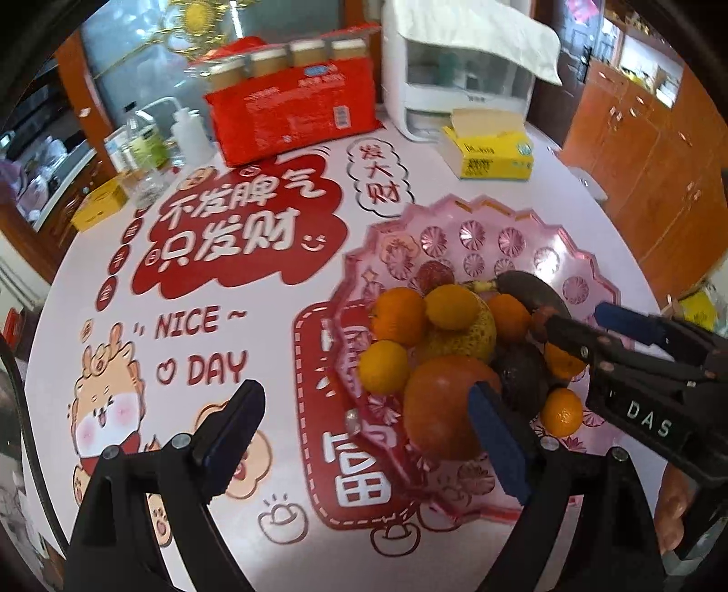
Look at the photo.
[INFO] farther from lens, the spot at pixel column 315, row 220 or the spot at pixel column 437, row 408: spot at pixel column 315, row 220
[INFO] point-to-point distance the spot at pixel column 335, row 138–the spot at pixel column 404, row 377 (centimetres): 44.2
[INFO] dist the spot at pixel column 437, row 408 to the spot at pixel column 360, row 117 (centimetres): 47.0
